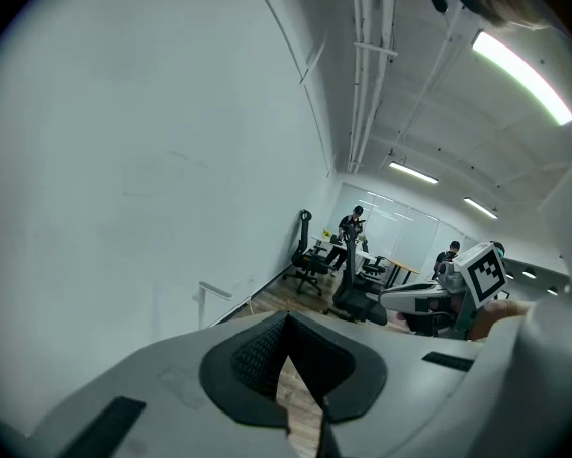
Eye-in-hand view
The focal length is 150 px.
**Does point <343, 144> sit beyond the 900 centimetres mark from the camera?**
no

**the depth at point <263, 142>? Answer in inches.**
approximately 33.8 inches

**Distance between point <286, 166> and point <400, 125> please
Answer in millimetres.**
approximately 3201 millimetres

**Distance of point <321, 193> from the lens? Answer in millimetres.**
approximately 3126 millimetres

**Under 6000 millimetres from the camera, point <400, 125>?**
yes

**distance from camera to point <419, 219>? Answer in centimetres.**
approximately 356.0 centimetres

